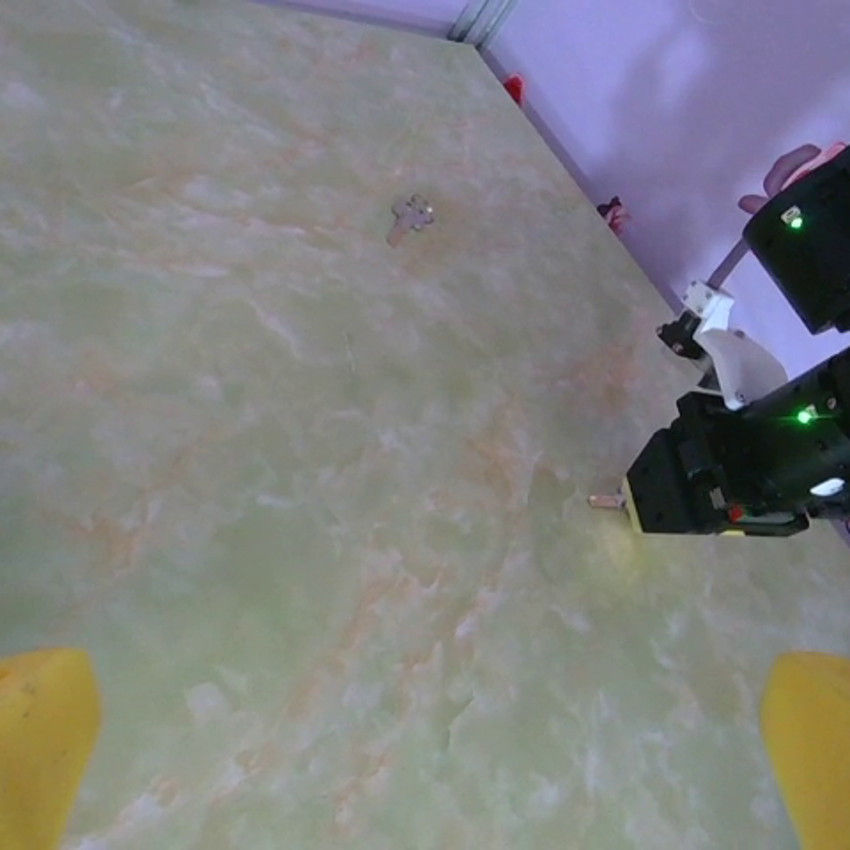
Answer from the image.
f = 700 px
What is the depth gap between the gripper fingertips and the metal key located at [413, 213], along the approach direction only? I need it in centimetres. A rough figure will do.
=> Around 42cm to go.
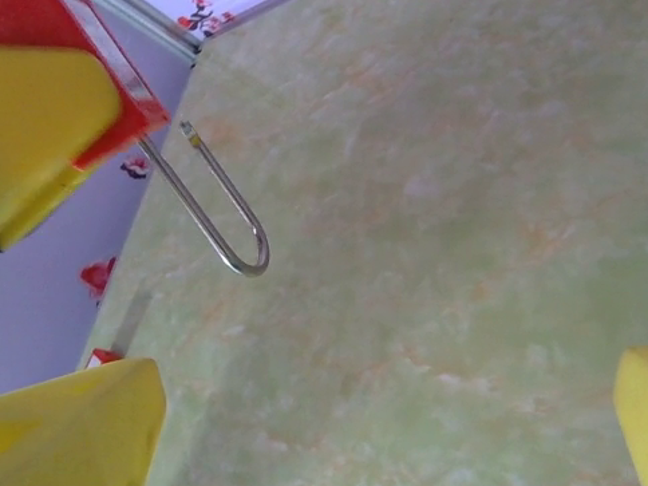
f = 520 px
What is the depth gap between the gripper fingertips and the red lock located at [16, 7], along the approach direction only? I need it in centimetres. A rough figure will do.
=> Around 5cm to go.
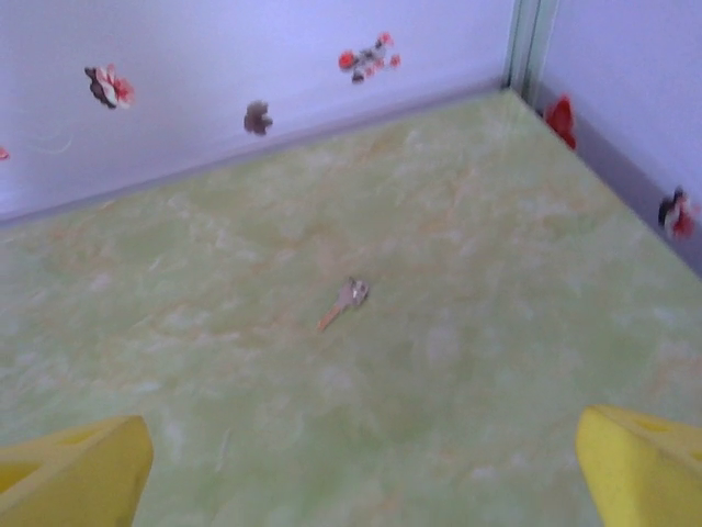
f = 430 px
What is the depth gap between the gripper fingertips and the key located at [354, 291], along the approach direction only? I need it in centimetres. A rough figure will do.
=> Around 24cm to go.
